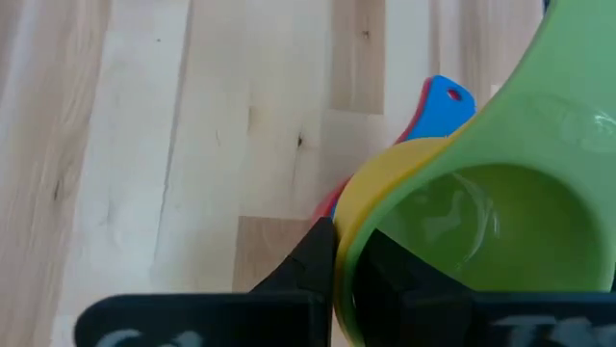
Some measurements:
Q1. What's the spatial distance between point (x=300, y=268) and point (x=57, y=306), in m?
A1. The distance is about 0.163 m.

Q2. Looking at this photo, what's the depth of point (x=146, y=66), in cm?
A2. That's 18.5 cm.

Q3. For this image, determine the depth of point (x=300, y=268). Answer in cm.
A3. Somewhere near 6.8 cm.

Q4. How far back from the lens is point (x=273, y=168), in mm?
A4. That's 191 mm.

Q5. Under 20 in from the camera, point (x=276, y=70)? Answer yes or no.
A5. yes

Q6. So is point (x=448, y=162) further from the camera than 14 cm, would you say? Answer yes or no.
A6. no

